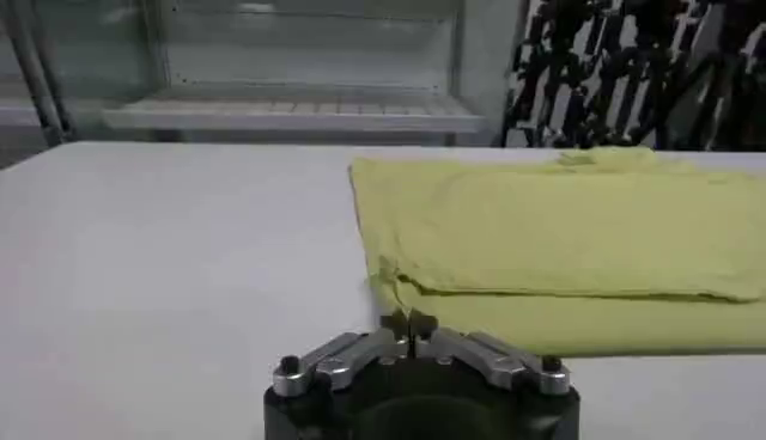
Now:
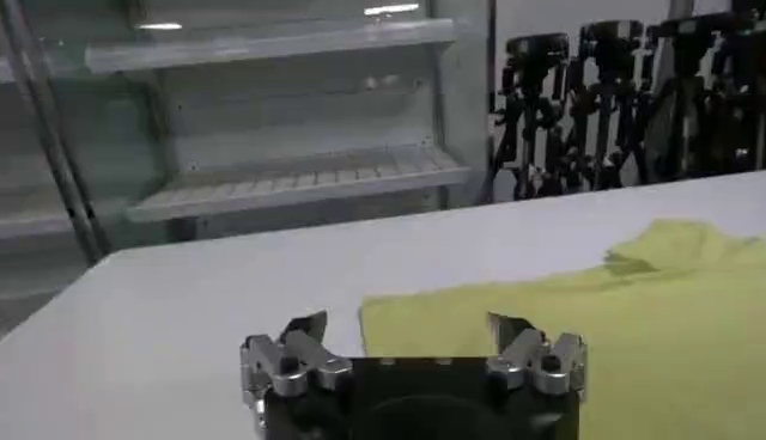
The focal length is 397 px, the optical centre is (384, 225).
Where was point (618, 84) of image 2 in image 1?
[655, 49]
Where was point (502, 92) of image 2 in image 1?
[528, 41]
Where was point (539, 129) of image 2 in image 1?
[562, 87]
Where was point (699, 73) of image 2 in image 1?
[744, 49]
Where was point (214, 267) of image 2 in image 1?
[186, 170]
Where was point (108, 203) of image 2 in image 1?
[81, 103]
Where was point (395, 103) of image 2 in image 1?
[411, 39]
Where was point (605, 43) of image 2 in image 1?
[651, 2]
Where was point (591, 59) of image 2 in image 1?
[632, 17]
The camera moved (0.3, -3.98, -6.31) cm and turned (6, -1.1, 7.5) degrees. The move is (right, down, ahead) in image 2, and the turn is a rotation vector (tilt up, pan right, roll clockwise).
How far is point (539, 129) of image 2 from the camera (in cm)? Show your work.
In image 1: (562, 87)
Lens distortion: small
With the camera's turn undone = (562, 87) rotated by (-6, 1.1, -7.5) degrees = (549, 109)
Shift in y = 109 − 129 = -20 px
Pixels from centre = 109 − 225 = -116 px
Depth = (focal length × move down − pixels from centre × move ahead) ÷ shift = (397 × (-3.98) − (-116) × (-6.31)) ÷ (-20) = (-1580.06 − 731.96) ÷ (-20) = -2312.02 ÷ (-20) = 115.6 cm
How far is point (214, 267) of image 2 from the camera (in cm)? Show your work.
In image 1: (186, 170)
Lens distortion: small
With the camera's turn undone = (186, 170) rotated by (-6, 1.1, -7.5) degrees = (194, 237)
Shift in y = 237 − 267 = -30 px
Pixels from centre = 237 − 225 = 12 px
Depth = (focal length × move down − pixels from centre × move ahead) ÷ shift = (397 × (-3.98) − 12 × (-6.31)) ÷ (-30) = (-1580.06 − (-75.72)) ÷ (-30) = -1504.34 ÷ (-30) = 50.1 cm
